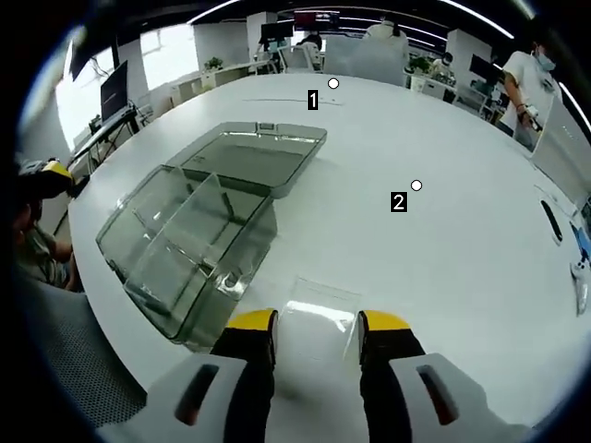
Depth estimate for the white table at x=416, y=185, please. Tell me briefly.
Approximately 207 millimetres.
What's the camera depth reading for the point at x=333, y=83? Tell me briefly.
Somewhere near 609 millimetres.
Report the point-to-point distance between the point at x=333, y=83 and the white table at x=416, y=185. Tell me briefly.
About 645 millimetres apart.
